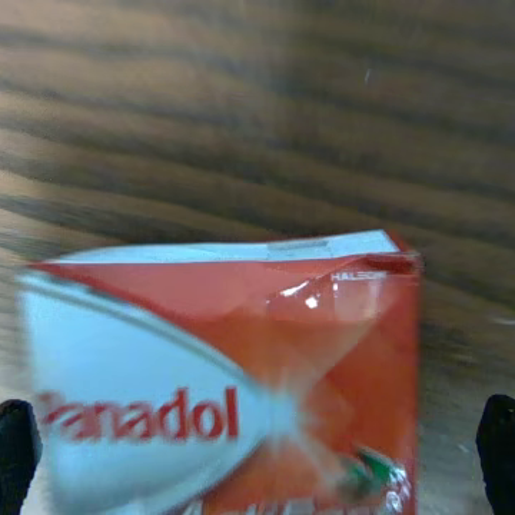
For alignment with the red Panadol box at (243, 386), how should the TCP move sideways and vertically in the tool frame? Reply in plain English.
=> The in-plane displacement between the gripper axis and the red Panadol box amounts to 0 millimetres to the right and 19 millimetres up.
Distance of the red Panadol box from the lens? Reply in plain English.
=> The estimated depth of the red Panadol box from the camera is 77 millimetres.
